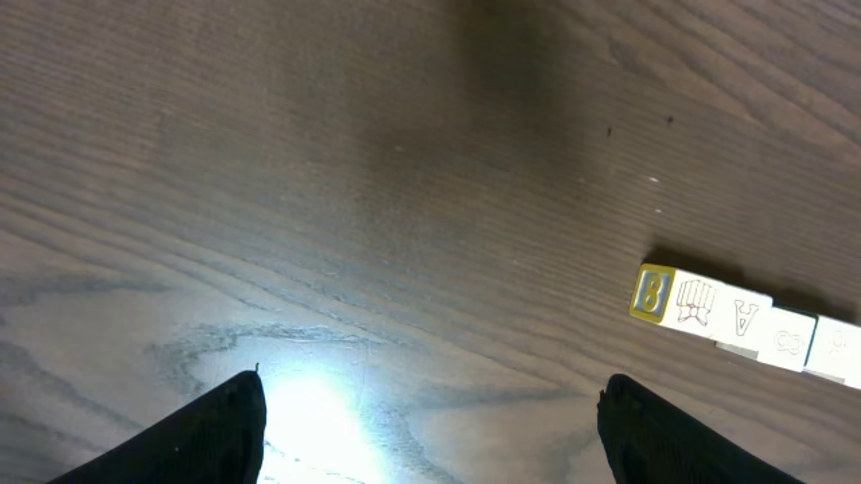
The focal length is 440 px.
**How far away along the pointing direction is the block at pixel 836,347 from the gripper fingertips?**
approximately 4.7 inches

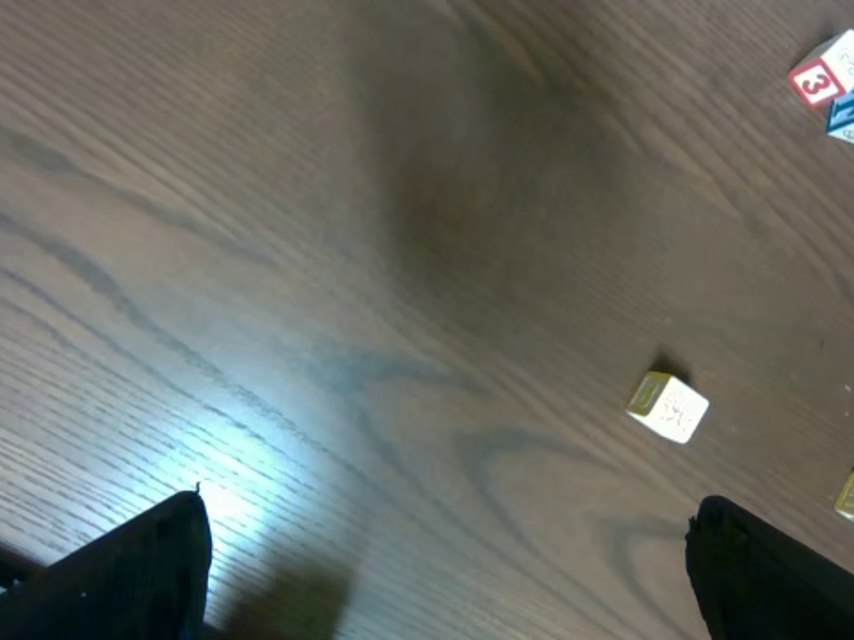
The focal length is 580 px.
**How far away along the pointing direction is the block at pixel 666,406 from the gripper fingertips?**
approximately 8.4 inches

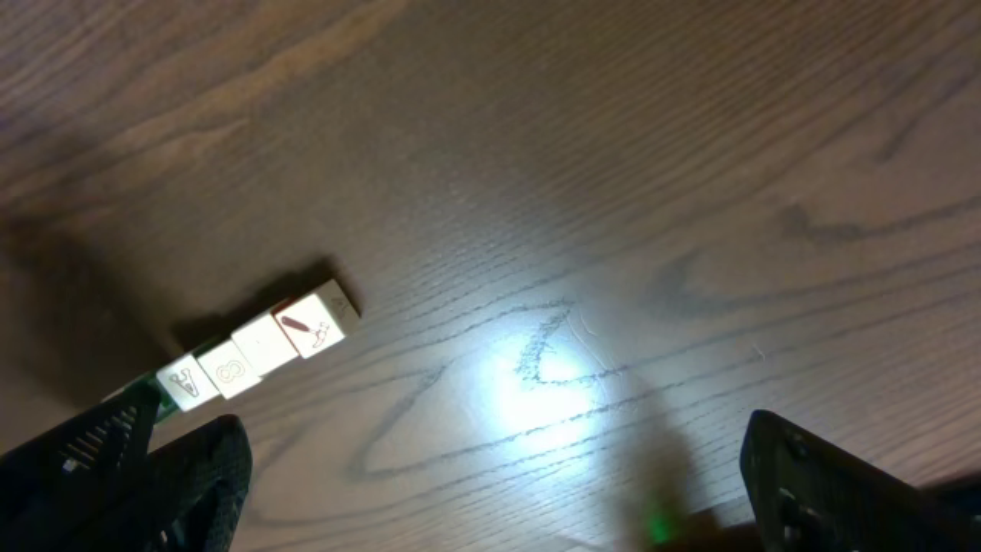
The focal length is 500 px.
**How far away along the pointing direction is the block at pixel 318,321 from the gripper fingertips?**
approximately 6.6 inches

